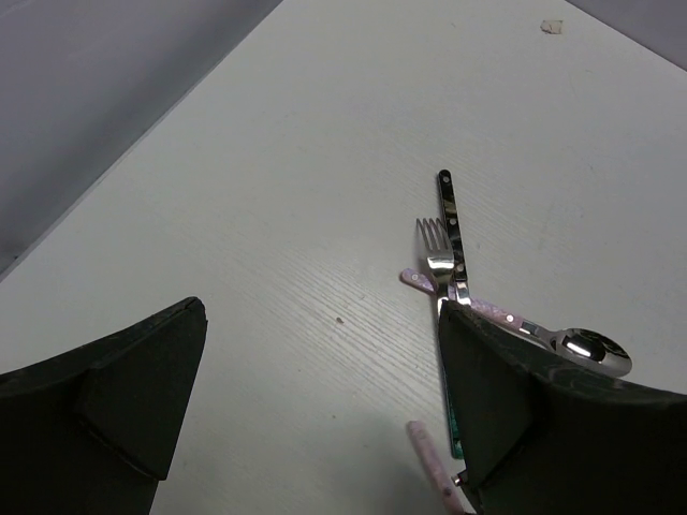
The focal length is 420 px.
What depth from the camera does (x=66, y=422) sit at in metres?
0.074

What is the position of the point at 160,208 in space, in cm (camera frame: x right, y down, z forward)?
(-15.9, -4.8, 38.2)

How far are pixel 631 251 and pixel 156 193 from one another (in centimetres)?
46.6

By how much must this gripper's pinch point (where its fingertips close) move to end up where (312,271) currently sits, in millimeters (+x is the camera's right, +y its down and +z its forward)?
(-15, -7, 228)

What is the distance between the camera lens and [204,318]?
0.493 ft

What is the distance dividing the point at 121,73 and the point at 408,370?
37.7 cm

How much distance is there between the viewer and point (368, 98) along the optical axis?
44.0cm

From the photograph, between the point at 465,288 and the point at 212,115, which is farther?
the point at 212,115

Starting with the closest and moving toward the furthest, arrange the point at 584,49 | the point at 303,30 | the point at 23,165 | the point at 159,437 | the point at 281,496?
the point at 159,437 < the point at 281,496 < the point at 23,165 < the point at 303,30 < the point at 584,49

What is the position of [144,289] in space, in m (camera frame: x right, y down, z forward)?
(-0.163, 0.024, 0.359)

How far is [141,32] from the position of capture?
0.382 metres

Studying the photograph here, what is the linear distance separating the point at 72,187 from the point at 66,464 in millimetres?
385

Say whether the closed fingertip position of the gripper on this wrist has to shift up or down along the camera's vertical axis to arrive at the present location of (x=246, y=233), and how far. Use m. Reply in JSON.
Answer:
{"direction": "up", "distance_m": 0.042}

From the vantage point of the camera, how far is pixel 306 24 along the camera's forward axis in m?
0.461

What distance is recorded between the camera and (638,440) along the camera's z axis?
0.051m

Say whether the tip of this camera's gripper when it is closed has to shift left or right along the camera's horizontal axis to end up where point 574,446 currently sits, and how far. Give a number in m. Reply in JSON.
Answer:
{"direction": "right", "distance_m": 0.042}

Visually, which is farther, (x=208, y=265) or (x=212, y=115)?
(x=212, y=115)

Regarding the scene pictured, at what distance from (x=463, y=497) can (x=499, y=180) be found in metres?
0.293

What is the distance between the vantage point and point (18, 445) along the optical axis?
0.208ft

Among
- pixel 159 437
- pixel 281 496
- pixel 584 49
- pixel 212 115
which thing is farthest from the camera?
pixel 584 49

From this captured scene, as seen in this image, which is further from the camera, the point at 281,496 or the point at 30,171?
the point at 30,171

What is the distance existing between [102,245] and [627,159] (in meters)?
0.536

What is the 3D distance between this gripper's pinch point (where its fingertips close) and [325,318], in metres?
0.220

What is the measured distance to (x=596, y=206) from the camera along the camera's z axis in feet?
1.409

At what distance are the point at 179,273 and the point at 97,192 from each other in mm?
110

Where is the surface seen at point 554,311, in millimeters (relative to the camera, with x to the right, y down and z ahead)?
(204, 47, 390)

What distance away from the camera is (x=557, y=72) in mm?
477
